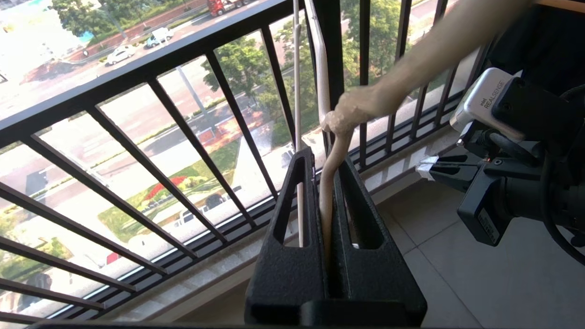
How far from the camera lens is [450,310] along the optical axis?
43.91 inches

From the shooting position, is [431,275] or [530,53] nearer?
[530,53]

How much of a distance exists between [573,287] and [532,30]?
3.569ft

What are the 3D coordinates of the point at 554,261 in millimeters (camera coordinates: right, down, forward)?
(1016, 373, 1150)

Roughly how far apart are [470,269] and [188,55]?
1231 millimetres

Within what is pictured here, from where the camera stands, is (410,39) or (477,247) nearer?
(410,39)

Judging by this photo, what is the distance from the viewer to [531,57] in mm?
561

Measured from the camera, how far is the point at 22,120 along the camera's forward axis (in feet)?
1.67

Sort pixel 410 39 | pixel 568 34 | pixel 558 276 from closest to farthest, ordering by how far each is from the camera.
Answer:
pixel 568 34 → pixel 410 39 → pixel 558 276

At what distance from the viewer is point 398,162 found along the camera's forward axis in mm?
1163

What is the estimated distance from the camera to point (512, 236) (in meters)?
1.20

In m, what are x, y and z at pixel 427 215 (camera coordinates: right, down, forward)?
(0.573, 0.215, 1.267)

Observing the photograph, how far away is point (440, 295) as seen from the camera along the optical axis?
1.14 metres

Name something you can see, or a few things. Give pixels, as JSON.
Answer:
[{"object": "hanger", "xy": [330, 184]}]

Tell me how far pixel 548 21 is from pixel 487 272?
971 millimetres

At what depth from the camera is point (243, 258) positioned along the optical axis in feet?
3.30

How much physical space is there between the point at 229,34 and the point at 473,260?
1.20 m

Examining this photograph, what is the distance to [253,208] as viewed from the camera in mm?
1026
